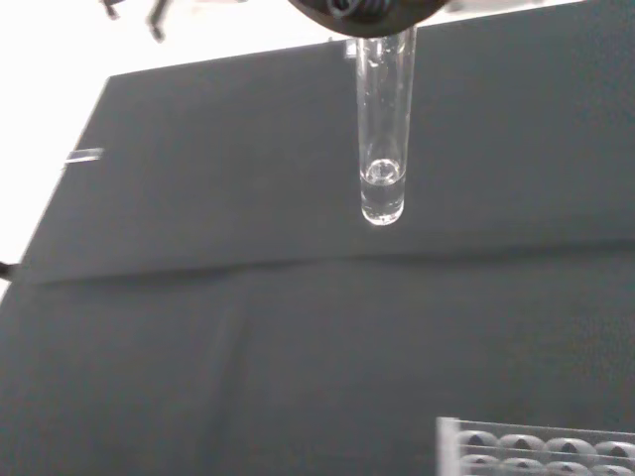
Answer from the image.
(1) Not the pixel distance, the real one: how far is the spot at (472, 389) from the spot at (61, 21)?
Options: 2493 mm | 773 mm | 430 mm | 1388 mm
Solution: 2493 mm
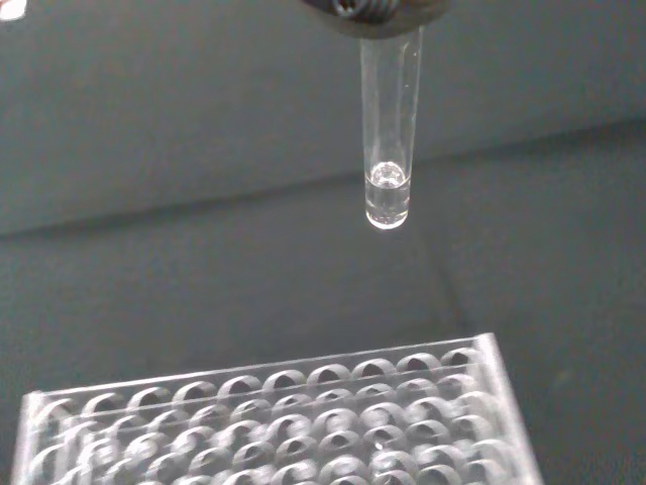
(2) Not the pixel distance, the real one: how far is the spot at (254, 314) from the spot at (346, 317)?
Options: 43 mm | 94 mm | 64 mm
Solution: 64 mm
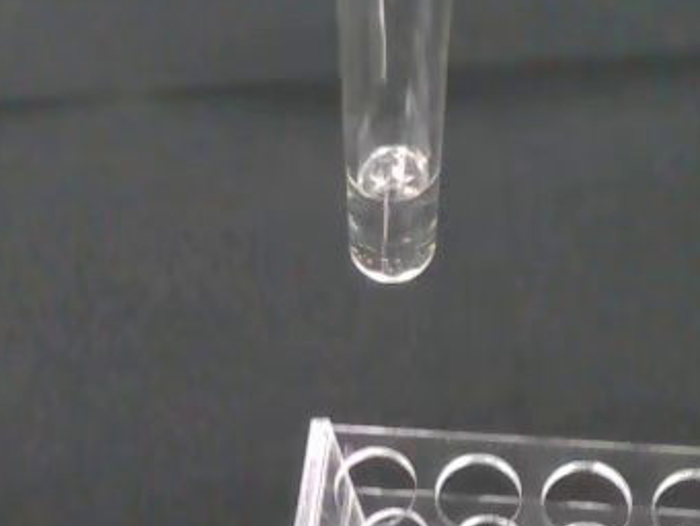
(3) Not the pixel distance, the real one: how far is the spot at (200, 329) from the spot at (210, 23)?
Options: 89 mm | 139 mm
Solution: 139 mm
